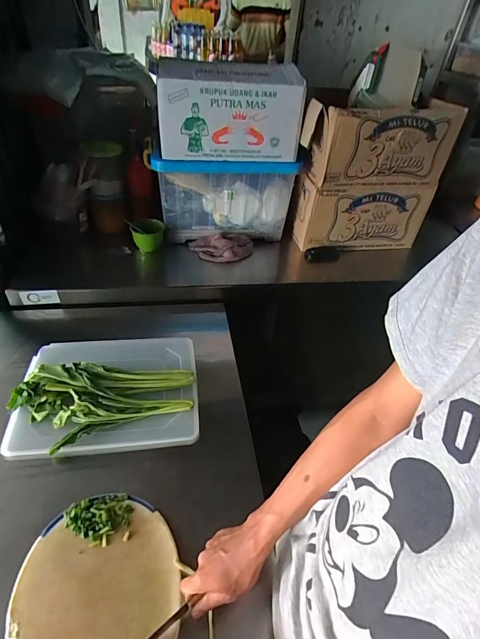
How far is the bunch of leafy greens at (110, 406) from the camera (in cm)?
72.2
